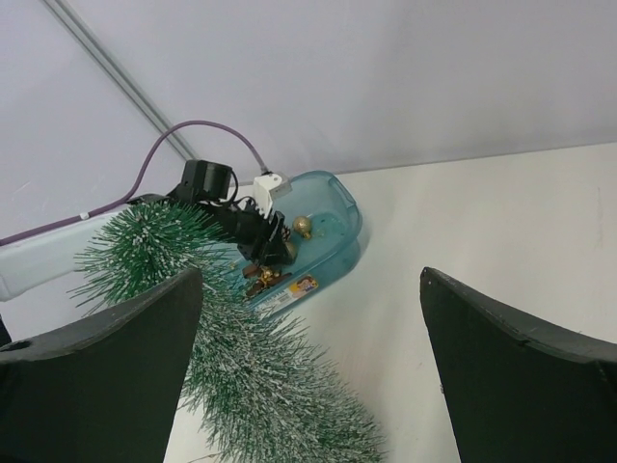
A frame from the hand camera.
what depth is the spot at pixel <354, 380> at
Answer in a sentence.
Answer: From the lens, the spot at pixel <354, 380> is about 512 millimeters away.
What depth does the camera see the spot at pixel <158, 288> at? Answer in a sentence.
Answer: Measured from the camera, the spot at pixel <158, 288> is 117 millimeters away.
The spot at pixel <208, 68> and the spot at pixel <356, 390>: which one is nearer to the camera? Answer in a sentence.
Answer: Measured from the camera, the closer of the spot at pixel <208, 68> and the spot at pixel <356, 390> is the spot at pixel <356, 390>.
Roughly how far is the spot at pixel <208, 68> from the spot at pixel <250, 445> in the actual scene? Answer in a sentence.
Answer: A straight line from the spot at pixel <208, 68> to the spot at pixel <250, 445> would be 717 millimeters long.
Looking at this photo, is the spot at pixel <4, 271> or the spot at pixel <250, 445> farther from where the picture was taken? Answer in a sentence.
Answer: In terms of distance to the camera, between the spot at pixel <4, 271> and the spot at pixel <250, 445> the larger belongs to the spot at pixel <4, 271>.
Distance between the spot at pixel <356, 390> and the spot at pixel <4, 271> please
Answer in a sentence.
Answer: Taking depth into account, the spot at pixel <356, 390> and the spot at pixel <4, 271> are 437 millimeters apart.
How far into the scene is the spot at pixel <332, 108>, counting from the camera? Answer in a sentence.
Answer: Along the camera's viewing axis, the spot at pixel <332, 108> is 735 millimeters out.
